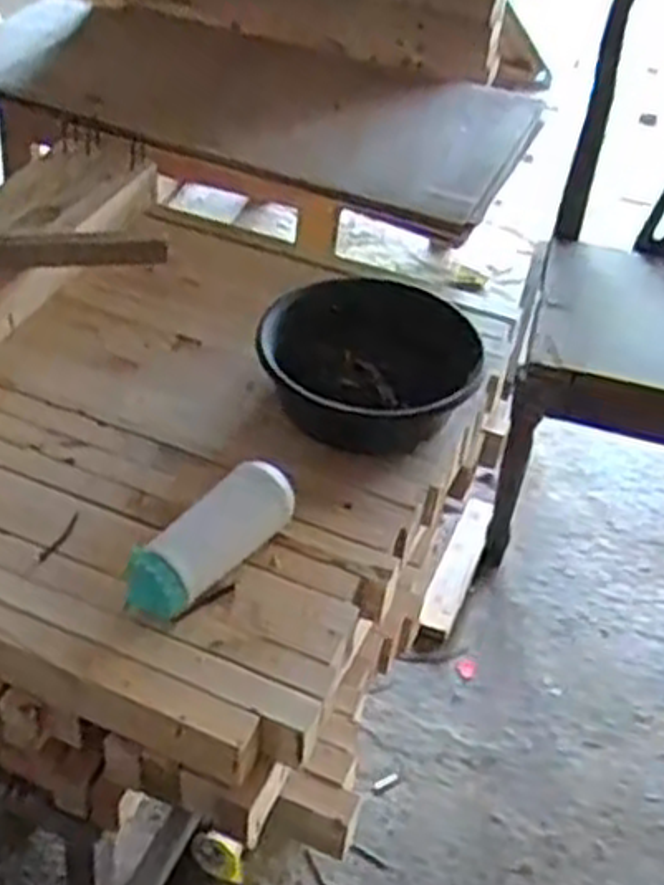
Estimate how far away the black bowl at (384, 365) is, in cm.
120.6
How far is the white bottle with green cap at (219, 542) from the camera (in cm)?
102.4
